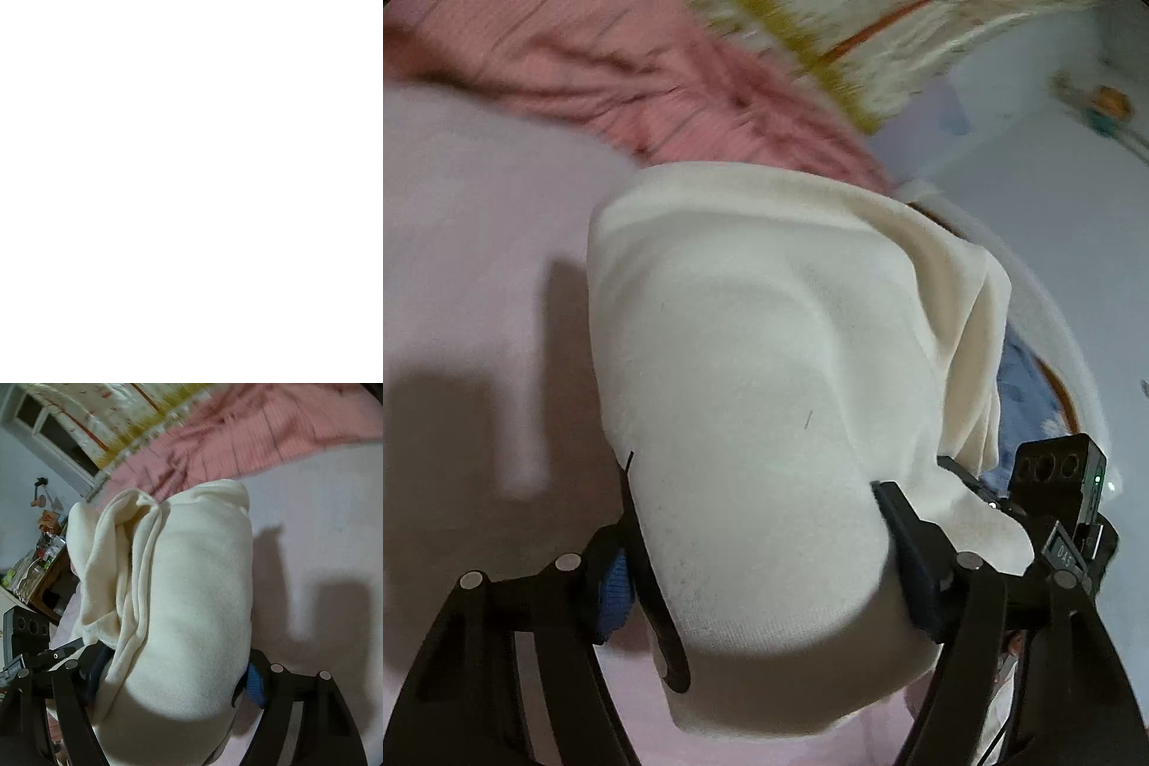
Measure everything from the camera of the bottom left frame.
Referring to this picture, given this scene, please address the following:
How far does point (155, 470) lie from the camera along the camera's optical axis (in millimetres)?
516

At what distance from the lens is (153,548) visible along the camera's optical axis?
9.8 cm

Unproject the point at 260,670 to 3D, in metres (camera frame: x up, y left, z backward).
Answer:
(-0.044, -0.033, -0.072)

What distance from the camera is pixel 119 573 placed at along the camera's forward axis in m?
0.096

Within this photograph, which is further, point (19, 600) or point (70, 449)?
point (70, 449)

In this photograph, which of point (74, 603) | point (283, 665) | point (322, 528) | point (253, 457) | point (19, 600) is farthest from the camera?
point (19, 600)

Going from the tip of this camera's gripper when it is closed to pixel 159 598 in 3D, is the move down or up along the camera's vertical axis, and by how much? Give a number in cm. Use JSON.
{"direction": "up", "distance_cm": 3.0}

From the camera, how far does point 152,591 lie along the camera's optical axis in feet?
0.290

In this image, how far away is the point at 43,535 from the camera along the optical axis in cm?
126.7

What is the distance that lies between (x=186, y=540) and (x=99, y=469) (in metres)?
1.646

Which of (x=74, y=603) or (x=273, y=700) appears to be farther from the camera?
(x=74, y=603)

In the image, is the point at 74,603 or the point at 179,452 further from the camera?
the point at 74,603

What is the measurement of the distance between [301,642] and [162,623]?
0.409 feet

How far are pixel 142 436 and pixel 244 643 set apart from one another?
119.0cm

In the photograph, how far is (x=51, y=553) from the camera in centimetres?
115.0

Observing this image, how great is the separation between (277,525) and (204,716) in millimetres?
241

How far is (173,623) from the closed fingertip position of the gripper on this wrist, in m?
0.052

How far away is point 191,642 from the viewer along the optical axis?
7.4 centimetres

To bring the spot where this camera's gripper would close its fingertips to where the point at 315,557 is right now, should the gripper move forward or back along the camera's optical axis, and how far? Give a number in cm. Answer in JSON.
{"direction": "forward", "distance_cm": 3.7}

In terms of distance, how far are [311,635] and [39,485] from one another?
6.486ft

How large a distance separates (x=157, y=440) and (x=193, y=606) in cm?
76.4

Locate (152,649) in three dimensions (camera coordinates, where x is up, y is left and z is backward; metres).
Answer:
(-0.034, 0.017, -0.076)

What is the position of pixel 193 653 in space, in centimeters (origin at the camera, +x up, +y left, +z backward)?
(-3.3, -0.1, -7.2)

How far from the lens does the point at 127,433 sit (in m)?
0.768

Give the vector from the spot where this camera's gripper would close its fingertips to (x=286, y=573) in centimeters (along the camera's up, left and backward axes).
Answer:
(4.3, -11.5, -5.3)

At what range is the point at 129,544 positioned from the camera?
0.339 ft

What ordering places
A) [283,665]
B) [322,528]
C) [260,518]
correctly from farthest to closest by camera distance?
[260,518] > [322,528] > [283,665]
